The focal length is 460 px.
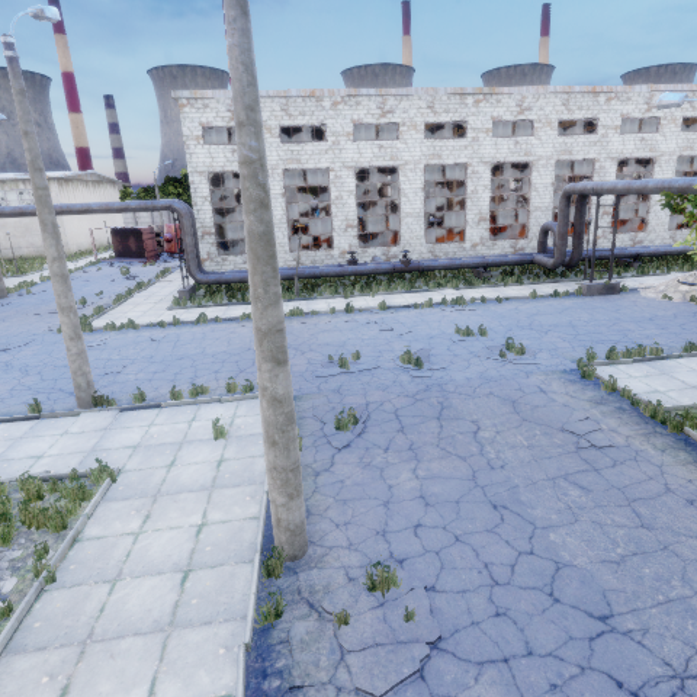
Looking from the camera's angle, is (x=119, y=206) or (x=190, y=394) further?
(x=119, y=206)

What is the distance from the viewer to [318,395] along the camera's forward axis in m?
12.9

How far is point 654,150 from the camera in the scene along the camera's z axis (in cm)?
3008

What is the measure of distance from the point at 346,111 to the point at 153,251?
23.6 m

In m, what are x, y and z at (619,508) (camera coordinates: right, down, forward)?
(4.60, 2.69, 7.84)

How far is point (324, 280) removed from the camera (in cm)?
2839

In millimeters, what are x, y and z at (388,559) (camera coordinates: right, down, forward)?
(618, 3147, 7174)

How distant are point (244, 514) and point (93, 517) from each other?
2.69m

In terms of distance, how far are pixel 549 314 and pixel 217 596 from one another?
56.1ft

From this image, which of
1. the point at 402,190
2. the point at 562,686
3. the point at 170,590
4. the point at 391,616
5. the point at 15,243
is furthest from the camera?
the point at 15,243

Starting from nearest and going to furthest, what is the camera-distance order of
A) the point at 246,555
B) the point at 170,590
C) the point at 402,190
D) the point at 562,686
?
the point at 562,686 → the point at 170,590 → the point at 246,555 → the point at 402,190

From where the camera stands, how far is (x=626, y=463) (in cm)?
901

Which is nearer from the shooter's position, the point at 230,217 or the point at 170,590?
the point at 170,590

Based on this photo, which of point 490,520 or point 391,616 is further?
point 490,520

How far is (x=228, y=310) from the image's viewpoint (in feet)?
76.2

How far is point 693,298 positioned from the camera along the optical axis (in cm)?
1975

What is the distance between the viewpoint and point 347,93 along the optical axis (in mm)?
27046

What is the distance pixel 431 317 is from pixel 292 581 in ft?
47.8

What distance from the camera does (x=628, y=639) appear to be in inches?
224

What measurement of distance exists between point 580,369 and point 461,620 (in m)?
9.68

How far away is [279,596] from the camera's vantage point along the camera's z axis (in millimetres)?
6277

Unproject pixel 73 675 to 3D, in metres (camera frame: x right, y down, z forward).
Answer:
(-3.21, 3.81, 5.87)

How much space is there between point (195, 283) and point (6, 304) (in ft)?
33.6
